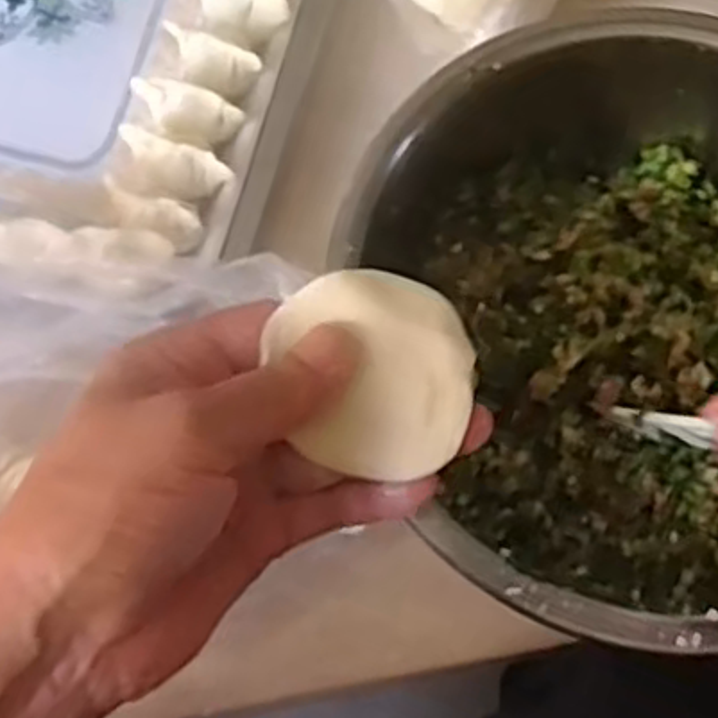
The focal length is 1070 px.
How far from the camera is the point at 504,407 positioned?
427mm

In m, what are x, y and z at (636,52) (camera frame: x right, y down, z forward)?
(0.129, -0.142, 0.490)

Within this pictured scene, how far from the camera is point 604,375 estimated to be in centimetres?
40.5

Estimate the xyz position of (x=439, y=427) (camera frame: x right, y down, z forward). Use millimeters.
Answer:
(23, 19, 301)

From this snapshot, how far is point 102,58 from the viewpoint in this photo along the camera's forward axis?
0.502 m

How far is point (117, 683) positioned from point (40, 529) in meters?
0.046

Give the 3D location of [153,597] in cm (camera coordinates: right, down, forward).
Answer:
(-5.2, 5.9, 26.9)

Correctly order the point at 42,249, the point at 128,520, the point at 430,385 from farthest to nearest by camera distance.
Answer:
the point at 42,249
the point at 430,385
the point at 128,520

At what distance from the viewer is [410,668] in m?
0.442

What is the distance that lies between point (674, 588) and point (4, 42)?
1.260 feet

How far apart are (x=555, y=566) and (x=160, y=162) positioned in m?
0.235

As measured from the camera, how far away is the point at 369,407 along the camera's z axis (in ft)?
0.986

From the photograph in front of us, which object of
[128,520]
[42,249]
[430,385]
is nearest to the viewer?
[128,520]

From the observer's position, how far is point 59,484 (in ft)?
0.849

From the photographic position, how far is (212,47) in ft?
1.544

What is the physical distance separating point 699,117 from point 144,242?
10.00 inches

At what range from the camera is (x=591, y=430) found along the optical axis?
1.367 feet

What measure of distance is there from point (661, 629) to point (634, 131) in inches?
9.34

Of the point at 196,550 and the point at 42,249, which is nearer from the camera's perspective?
the point at 196,550

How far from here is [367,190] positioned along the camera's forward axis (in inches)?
14.87

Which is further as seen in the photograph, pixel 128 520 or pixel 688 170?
pixel 688 170

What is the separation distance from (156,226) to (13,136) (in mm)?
106
